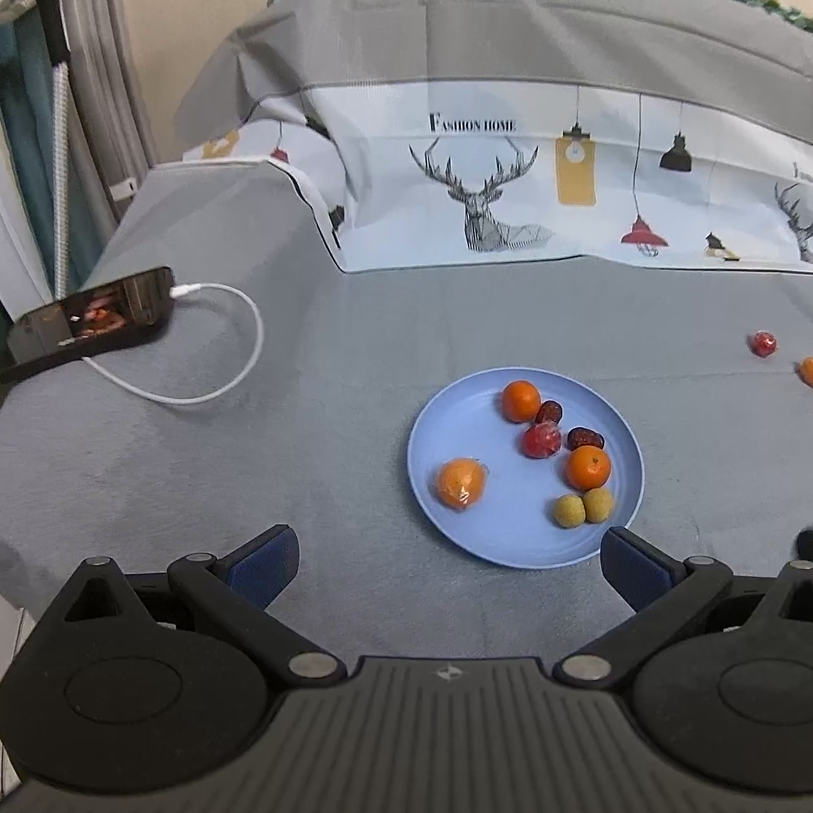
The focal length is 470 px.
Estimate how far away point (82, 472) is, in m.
0.206
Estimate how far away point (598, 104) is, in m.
0.537
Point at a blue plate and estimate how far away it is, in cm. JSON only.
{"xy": [503, 537], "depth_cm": 34.8}
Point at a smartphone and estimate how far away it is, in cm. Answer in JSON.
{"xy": [90, 319], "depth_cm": 25.3}
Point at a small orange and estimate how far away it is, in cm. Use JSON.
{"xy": [812, 372], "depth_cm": 45.2}
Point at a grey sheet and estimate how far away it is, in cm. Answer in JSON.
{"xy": [368, 324], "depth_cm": 49.8}
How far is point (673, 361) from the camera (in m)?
0.477
